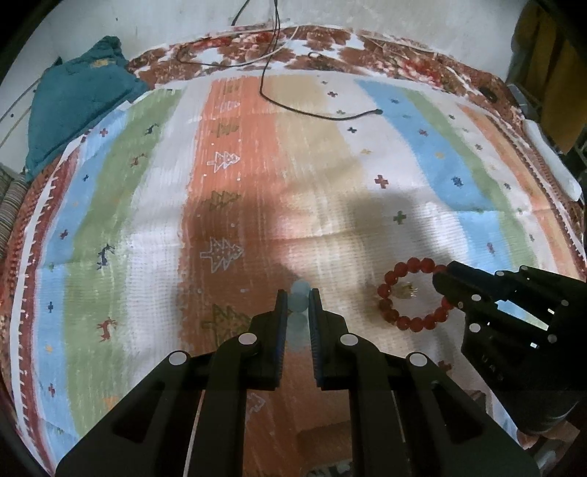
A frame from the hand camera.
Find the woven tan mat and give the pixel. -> Woven tan mat not found.
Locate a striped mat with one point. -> <146, 205>
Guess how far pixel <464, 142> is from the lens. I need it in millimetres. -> 345 mm.
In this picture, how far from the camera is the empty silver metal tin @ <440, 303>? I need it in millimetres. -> Not in frame.
